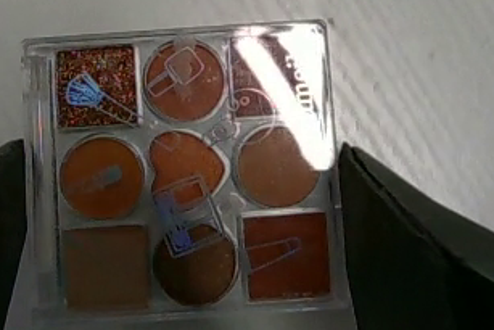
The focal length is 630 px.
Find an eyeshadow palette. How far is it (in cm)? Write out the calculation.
Position in the image: (182, 150)
Edge pixels: (28, 183), (333, 163)
Span in the image = √((333 - 28)² + (183 - 163)²) = 306 px
True span ≈ 6.8 cm
Depth = focal length · true span / span in the image = 630 · 6.8 / 306 = 14.0 cm
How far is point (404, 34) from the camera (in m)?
0.152
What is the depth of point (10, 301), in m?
0.133
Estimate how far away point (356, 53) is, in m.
0.152
